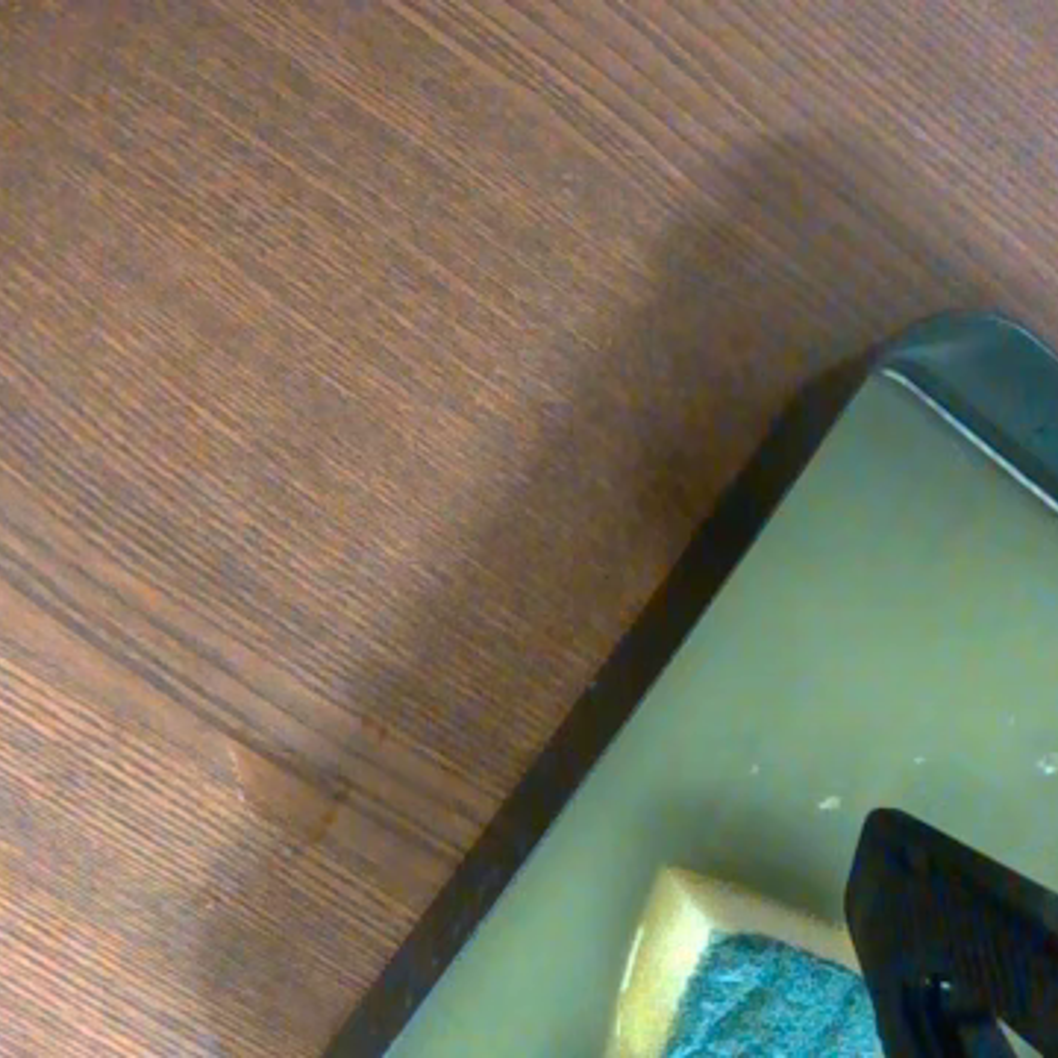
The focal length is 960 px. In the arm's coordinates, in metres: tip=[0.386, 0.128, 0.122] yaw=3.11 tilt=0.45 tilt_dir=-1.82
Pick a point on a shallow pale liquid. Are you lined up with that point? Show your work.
Shallow pale liquid: pixel (930, 665)
Where the gripper would land: (326, 660)
Gap right in the image ≈ 0.153 m
Gap up in the image ≈ -0.002 m
Image right, in the arm's axes = (cos(yaw), sin(yaw)) = (cos(3.11), sin(3.11)) = (-1.000, 0.032)
Image up, in the arm's axes = (-sin(yaw), cos(yaw)) = (-0.032, -1.000)
Move = gap right × image right + gap up × image up = 0.153 × (-1.000, 0.032) + (-0.002) × (-0.032, -1.000) = (-0.153, 0.007) m
Goal = tip + move = (0.386, 0.128) + (-0.153, 0.007) = (0.233, 0.135) m
Length of the move = √((-0.153)² + 0.007²) = 0.153 m
Lined up (within 0.02 m)? 0.153 ≥ 0.02, so no
